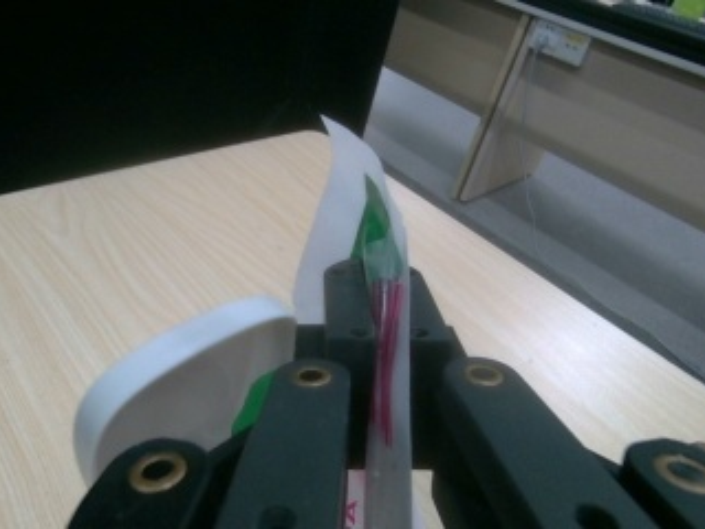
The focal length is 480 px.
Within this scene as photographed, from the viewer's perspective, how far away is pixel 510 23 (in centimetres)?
150.8

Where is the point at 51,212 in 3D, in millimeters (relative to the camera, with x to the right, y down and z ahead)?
(-267, -46, 408)

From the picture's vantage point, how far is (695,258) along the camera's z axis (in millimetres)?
1961

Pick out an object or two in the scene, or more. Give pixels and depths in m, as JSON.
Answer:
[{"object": "jug", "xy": [188, 382], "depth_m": 0.124}]

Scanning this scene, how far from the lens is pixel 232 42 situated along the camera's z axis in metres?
1.037

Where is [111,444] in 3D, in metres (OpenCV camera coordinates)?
(-0.059, 0.044, 0.113)

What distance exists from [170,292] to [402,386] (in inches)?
13.00

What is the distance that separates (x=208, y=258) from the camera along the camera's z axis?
409 millimetres

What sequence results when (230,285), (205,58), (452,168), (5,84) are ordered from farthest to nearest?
(452,168), (205,58), (5,84), (230,285)

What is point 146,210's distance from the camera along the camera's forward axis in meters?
0.440

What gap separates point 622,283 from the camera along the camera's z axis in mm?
1729

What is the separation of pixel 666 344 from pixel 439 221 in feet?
4.453

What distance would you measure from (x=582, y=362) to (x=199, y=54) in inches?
36.88

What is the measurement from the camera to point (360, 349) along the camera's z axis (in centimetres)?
8.1

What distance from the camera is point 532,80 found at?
1546 millimetres

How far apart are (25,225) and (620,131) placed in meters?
1.525

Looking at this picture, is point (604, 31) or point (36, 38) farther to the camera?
point (604, 31)

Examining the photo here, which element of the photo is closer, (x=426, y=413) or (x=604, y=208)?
(x=426, y=413)
